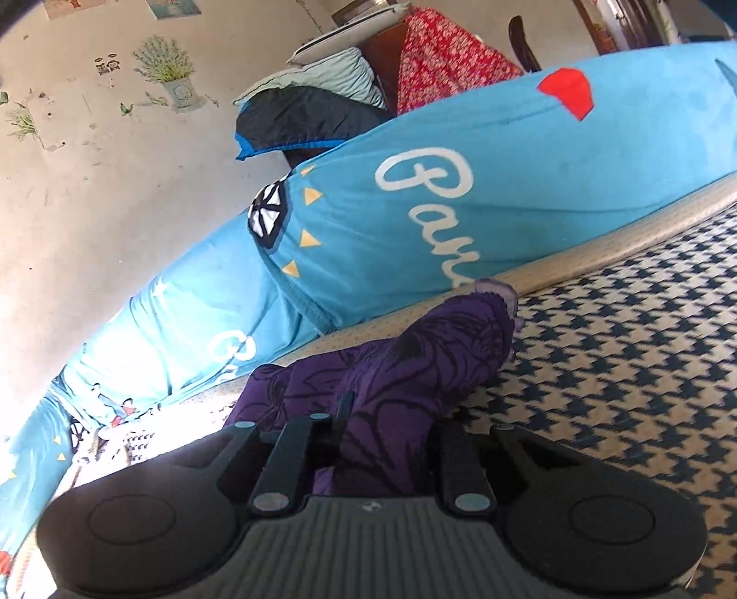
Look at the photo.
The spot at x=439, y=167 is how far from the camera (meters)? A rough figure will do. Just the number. 0.27
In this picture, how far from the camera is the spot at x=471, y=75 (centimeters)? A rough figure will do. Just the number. 79
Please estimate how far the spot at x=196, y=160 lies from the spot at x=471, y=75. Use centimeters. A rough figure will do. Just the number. 100
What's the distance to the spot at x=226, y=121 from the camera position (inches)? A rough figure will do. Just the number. 47
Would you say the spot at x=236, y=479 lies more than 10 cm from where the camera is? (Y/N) N
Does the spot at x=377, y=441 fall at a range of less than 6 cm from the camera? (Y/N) N
